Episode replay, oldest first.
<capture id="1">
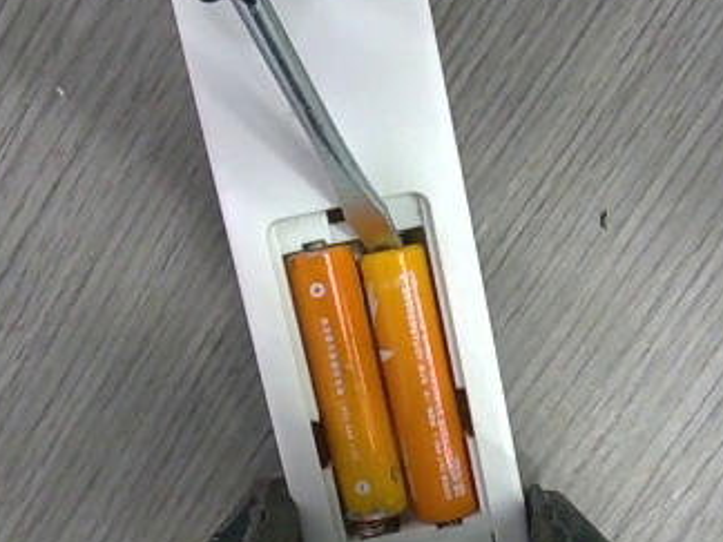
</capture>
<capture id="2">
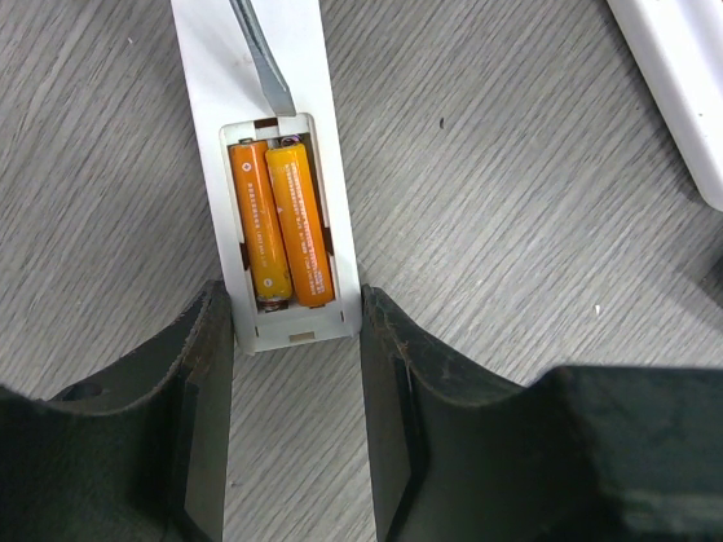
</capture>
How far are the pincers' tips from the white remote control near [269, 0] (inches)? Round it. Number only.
3
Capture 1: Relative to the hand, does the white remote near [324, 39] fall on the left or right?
left
